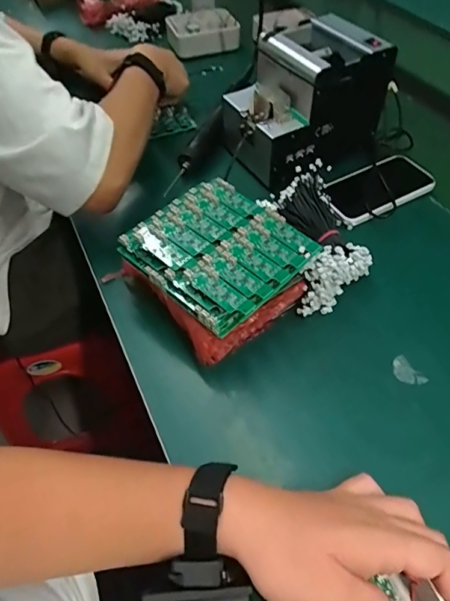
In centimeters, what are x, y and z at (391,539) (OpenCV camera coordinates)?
(10.4, 14.9, 27.1)

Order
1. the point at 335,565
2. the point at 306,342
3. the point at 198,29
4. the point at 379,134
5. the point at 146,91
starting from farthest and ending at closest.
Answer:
the point at 198,29
the point at 379,134
the point at 146,91
the point at 306,342
the point at 335,565

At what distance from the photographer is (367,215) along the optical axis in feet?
1.797

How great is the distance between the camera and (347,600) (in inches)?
9.78

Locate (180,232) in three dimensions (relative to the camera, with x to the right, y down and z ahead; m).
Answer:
(-0.045, -0.068, 0.432)

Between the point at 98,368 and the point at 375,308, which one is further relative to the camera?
the point at 98,368

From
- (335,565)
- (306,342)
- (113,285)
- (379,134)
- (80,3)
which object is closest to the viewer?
(335,565)

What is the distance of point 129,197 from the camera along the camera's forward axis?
2.027 ft

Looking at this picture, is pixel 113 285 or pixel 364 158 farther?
pixel 364 158

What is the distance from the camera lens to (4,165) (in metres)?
0.459

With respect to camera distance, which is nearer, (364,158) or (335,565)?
(335,565)

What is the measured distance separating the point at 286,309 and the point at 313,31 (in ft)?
1.303

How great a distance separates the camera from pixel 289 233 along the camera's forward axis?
429 mm

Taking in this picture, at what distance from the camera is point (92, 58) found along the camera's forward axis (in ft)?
2.420

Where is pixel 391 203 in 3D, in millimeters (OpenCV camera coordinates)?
(213, -124, 554)

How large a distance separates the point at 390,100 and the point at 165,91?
1.038 ft

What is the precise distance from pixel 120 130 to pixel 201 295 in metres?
0.227

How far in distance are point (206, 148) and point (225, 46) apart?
14.23 inches

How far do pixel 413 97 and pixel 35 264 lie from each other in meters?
0.713

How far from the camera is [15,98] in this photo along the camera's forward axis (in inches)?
17.31

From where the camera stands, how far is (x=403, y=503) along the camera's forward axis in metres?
0.320

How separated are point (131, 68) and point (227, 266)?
0.335 meters

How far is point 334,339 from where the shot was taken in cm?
45.2
